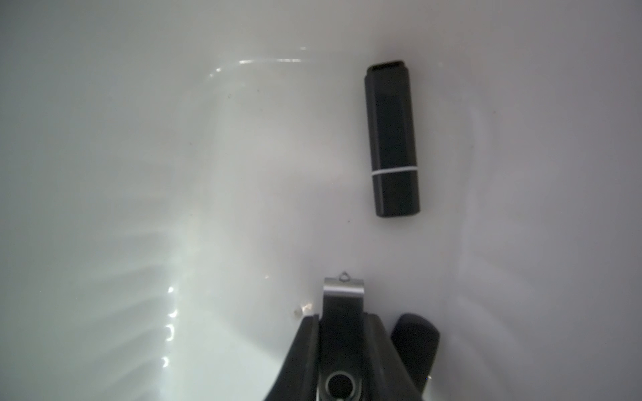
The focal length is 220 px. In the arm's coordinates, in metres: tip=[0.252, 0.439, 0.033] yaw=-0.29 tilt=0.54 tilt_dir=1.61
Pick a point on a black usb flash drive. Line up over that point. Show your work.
Black usb flash drive: pixel (343, 294)
Where the gripper would land: (341, 331)
Error right in the picture ≈ 0.001 m
Error up in the picture ≈ 0.016 m
Picture right, in the arm's axes = (cos(yaw), sin(yaw)) = (cos(-0.29), sin(-0.29)) = (0.958, -0.286)
Picture up, in the arm's axes = (-sin(yaw), cos(yaw)) = (0.286, 0.958)
Move = error right × picture right + error up × picture up = 0.001 × (0.958, -0.286) + 0.016 × (0.286, 0.958) = (0.006, 0.015) m
Goal = tip + move = (0.252, 0.439) + (0.006, 0.015) = (0.258, 0.454) m
Distance to move = √(0.006² + 0.015²) = 0.016 m
Lined up before the move (within 0.02 m)? 0.016 < 0.02, so yes
